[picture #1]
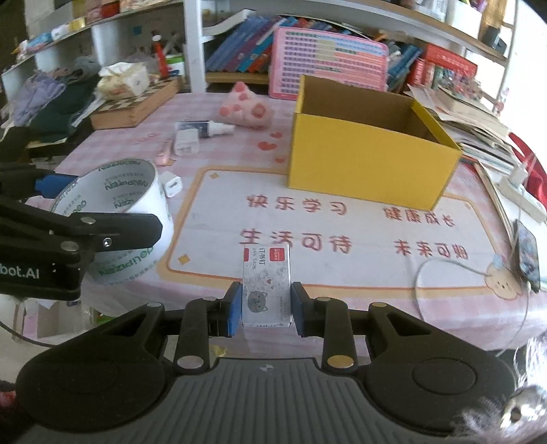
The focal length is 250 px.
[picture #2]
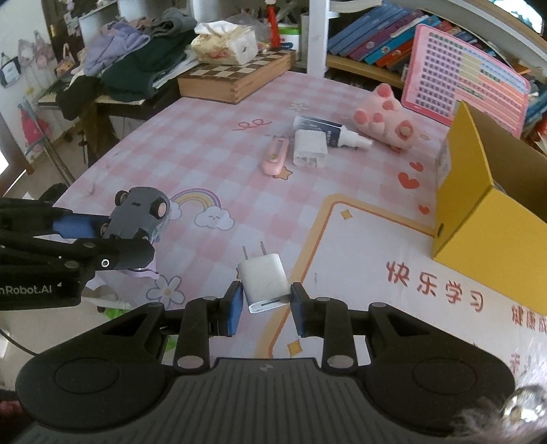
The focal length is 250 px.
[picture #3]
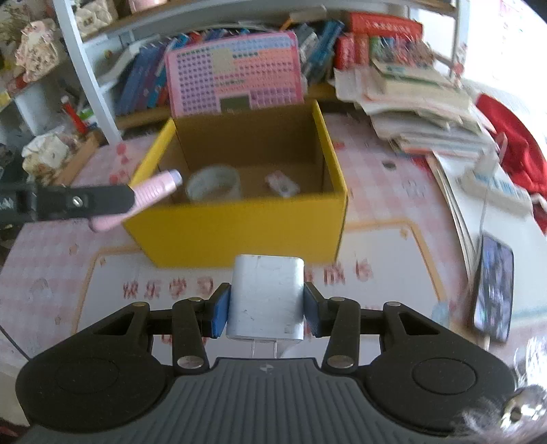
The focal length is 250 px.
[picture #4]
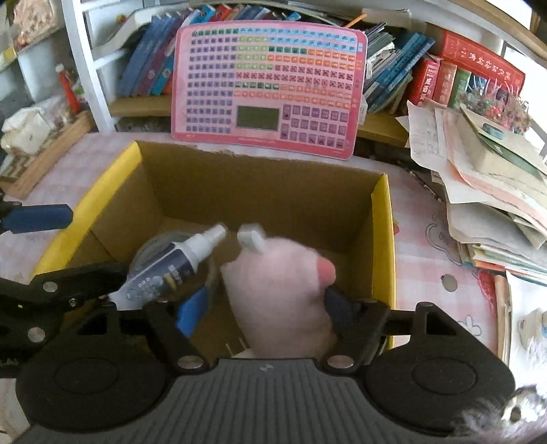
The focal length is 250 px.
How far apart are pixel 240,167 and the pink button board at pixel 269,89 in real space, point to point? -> about 0.215 meters
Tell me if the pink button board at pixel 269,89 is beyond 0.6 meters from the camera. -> no
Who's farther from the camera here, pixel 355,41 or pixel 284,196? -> pixel 355,41
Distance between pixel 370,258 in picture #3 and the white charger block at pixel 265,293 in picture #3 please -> about 0.226 meters
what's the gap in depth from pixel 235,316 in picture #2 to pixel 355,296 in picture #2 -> about 0.115 meters
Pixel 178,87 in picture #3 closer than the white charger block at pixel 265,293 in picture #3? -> no
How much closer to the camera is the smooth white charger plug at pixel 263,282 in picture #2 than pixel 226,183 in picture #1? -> 0.233 meters
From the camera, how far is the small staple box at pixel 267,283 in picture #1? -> about 0.147 meters
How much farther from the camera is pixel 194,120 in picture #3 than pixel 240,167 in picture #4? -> 0.160 meters
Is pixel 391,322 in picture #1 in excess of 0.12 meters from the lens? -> no
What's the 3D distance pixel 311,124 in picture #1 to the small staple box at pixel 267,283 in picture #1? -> about 0.216 meters
